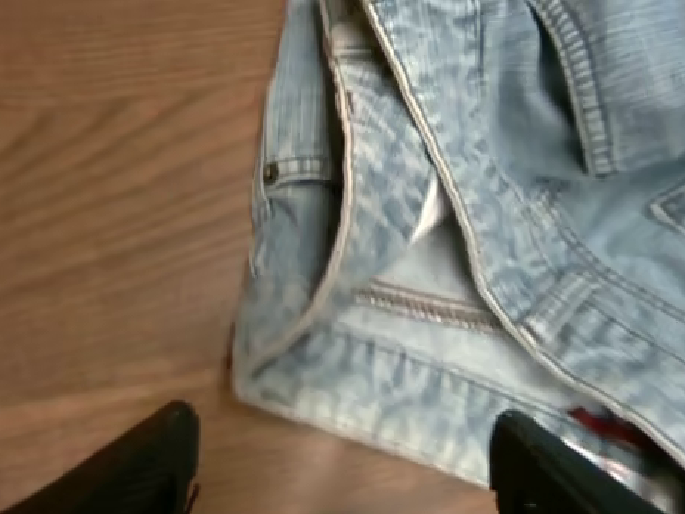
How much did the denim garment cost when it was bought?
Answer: I can't tell what it cost from a photo.
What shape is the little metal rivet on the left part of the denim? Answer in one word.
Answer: Round
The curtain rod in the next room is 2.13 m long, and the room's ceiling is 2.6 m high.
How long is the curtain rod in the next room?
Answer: The curtain rod is 2.13 m long.
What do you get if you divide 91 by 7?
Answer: Dividing 91 by 7 gives 13.
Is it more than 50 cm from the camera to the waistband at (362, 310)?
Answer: No
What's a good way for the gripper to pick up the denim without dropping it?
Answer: Pinch a thick folded edge or seam firmly and lift slowly so the fabric doesn't slip out.
